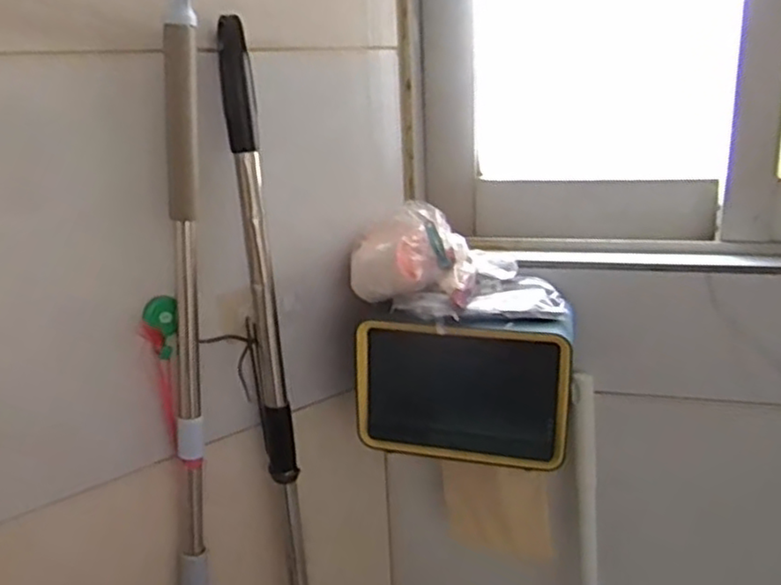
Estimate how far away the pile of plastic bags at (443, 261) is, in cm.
77.0
